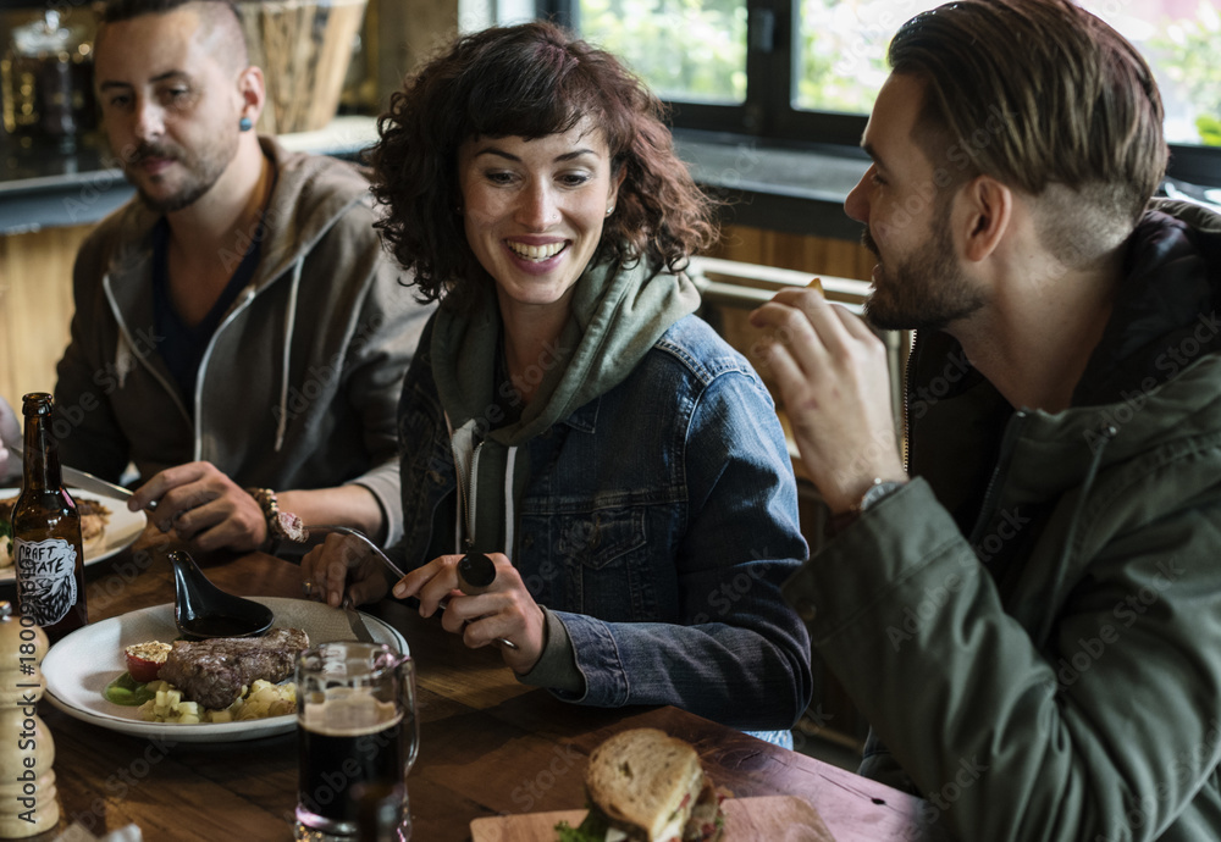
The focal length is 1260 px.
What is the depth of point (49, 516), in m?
1.330
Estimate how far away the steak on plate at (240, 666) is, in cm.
120.0
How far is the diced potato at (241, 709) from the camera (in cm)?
115.6
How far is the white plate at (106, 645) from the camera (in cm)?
127.0
